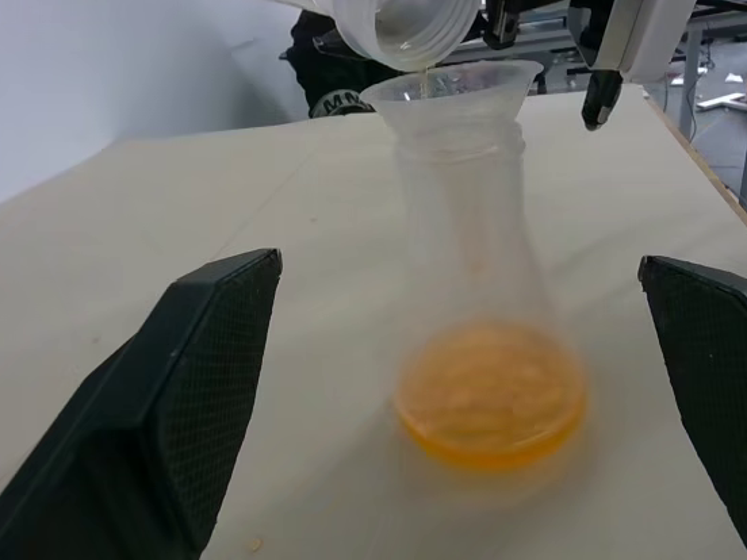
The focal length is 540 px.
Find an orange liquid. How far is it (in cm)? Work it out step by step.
Location: (490, 397)
Opposite edges: (395, 397), (585, 397)
Size in the image = 585 − 395 = 190 px
Real size ≈ 8.4 cm
Depth = focal length × real size ÷ size in the image = 540 × 8.4 ÷ 190 = 23.9 cm
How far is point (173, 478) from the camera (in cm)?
6.1
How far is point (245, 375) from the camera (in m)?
0.081
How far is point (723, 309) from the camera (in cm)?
7.5
